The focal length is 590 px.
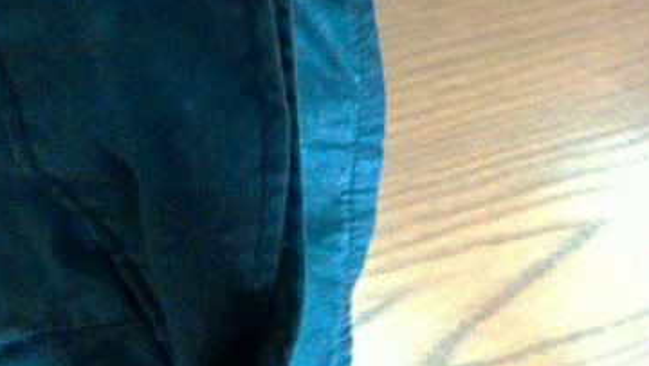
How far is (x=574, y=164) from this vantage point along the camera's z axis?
27.6 centimetres

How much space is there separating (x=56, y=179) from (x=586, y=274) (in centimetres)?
25.1

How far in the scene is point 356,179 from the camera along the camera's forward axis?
0.738 ft

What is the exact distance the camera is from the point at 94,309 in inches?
7.26

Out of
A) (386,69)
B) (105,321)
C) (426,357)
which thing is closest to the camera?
(105,321)

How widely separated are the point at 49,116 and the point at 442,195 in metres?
0.156

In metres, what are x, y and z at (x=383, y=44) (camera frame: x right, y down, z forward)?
(0.020, -0.050, 0.217)

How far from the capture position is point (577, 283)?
30.1 centimetres

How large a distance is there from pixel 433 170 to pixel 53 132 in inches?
5.75

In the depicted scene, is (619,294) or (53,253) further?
(619,294)

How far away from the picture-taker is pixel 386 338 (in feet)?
0.854

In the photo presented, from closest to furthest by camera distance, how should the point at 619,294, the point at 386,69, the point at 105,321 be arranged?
the point at 105,321
the point at 386,69
the point at 619,294

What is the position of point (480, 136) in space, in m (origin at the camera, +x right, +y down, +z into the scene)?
(0.062, -0.019, 0.248)

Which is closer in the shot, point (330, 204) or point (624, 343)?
point (330, 204)

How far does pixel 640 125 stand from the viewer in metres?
0.286

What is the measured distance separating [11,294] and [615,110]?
25.7 cm

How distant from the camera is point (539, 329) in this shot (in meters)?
0.301

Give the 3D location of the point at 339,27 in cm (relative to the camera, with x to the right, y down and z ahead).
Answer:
(0.4, -5.3, 20.4)

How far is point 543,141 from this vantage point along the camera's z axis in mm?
264

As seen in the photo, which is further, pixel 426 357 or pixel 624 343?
pixel 624 343

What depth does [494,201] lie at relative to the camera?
262 mm

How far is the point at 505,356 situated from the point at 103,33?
0.782 feet

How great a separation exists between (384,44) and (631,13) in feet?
0.382
